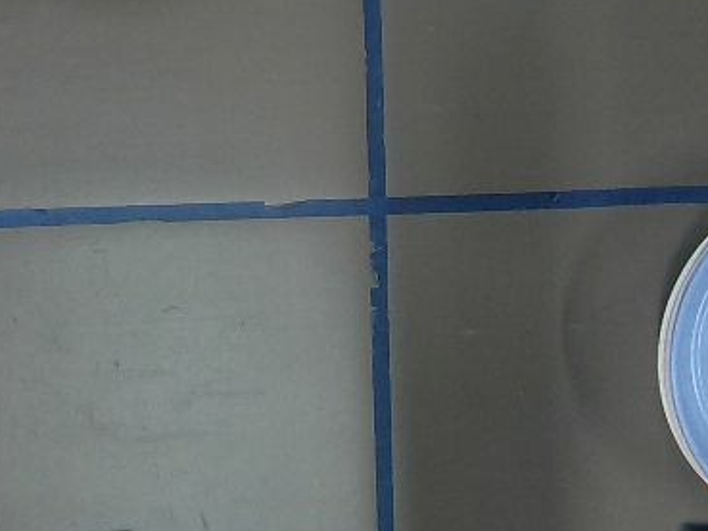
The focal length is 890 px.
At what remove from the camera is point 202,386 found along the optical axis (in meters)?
0.52

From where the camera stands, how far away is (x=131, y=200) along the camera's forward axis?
1.652 ft

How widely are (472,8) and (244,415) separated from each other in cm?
26.6

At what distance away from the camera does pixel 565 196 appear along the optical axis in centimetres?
50.8

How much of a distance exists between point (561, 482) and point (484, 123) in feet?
0.70

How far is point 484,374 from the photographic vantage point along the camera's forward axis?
1.703 feet

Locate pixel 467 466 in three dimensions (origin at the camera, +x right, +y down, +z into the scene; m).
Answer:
(0.066, 0.117, 0.525)

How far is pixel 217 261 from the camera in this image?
508mm

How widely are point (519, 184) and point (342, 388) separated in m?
0.15

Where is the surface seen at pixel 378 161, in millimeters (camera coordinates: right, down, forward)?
(14, -59, 504)

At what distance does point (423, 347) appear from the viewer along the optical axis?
51.7 cm

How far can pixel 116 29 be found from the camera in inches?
19.40

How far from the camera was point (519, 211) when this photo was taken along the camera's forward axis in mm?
509

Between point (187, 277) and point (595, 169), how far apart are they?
0.24 metres

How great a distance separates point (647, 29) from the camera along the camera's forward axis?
499 mm

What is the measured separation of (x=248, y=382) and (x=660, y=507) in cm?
25.1

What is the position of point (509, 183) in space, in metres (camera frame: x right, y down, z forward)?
(0.088, -0.047, 0.507)

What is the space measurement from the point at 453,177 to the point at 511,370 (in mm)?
117
